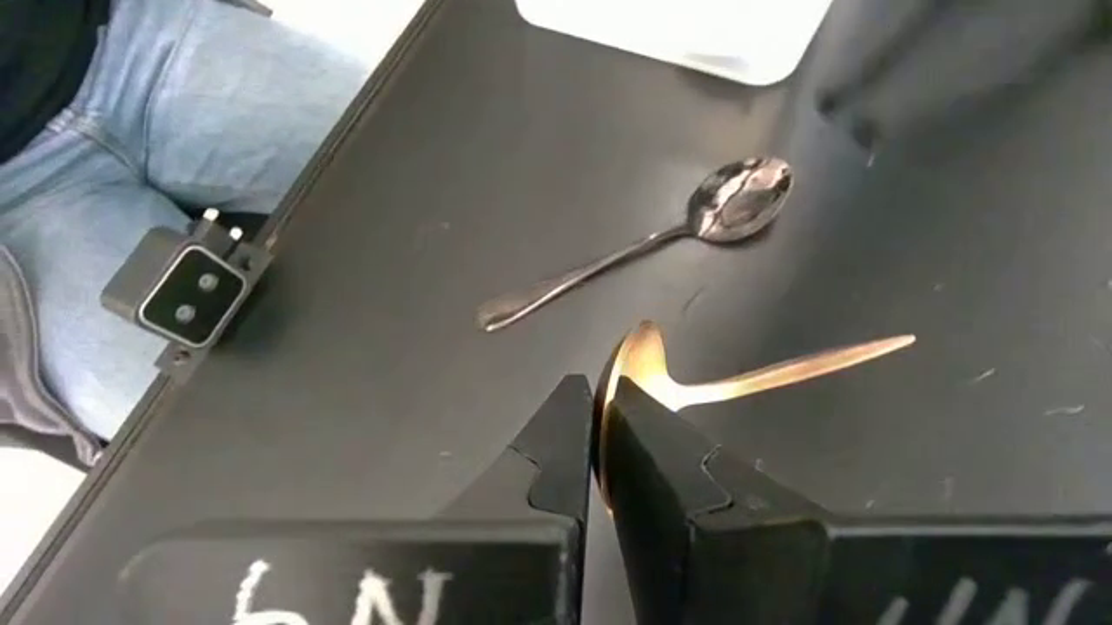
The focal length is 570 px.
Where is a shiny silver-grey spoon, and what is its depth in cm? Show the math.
Position in the image: (735, 202)
Endpoints: (482, 328), (791, 174)
Apparent size = sqrt((791 - 482)^2 + (328 - 174)^2) = 345 px
Actual size ≈ 17.0 cm
Depth = focal length * actual size / apparent size = 570 * 17.0 / 345 = 28.1 cm
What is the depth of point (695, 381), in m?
0.267
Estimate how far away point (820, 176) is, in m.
0.299
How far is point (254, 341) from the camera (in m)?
0.302
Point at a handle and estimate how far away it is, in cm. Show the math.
Position in the image: (508, 309)
Endpoints: (477, 323), (662, 231)
Apparent size = sqrt((662 - 477)^2 + (323 - 231)^2) = 207 px
Actual size ≈ 10.8 cm
Depth = focal length * actual size / apparent size = 570 * 10.8 / 207 = 29.7 cm
